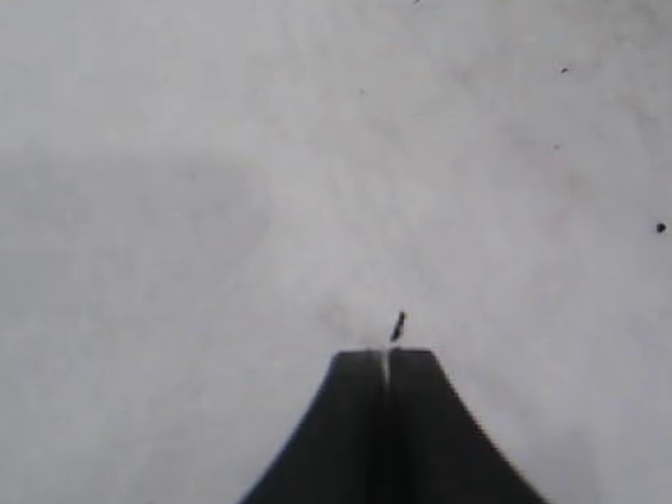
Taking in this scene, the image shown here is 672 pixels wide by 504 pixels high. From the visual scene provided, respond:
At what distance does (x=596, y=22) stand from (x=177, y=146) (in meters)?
0.134

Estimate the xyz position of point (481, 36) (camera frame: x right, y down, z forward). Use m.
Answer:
(0.040, -0.060, 0.228)

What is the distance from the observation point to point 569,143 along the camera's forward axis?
0.223 meters

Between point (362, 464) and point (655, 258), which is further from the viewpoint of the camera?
point (655, 258)

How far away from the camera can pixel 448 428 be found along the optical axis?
0.094 meters

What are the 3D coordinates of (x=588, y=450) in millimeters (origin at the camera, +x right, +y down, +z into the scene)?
(57, 44, 191)

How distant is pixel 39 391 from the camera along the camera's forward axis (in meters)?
0.162

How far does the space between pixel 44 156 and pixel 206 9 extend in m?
0.055

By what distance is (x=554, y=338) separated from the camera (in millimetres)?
199

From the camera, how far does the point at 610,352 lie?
202mm

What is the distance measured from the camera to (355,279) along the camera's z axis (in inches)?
7.44

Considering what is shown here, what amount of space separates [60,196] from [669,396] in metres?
0.147

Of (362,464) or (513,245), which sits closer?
(362,464)

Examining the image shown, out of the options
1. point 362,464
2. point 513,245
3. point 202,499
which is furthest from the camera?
point 513,245

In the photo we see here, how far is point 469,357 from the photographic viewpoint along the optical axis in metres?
0.190

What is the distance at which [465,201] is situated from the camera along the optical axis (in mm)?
206

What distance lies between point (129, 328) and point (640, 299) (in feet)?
0.408

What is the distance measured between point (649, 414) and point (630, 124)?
8.2cm

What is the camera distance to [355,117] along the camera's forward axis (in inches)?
8.07

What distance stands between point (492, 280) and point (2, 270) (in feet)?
0.350

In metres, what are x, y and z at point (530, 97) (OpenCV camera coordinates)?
(0.053, -0.042, 0.225)

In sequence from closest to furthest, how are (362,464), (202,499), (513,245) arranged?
(362,464)
(202,499)
(513,245)
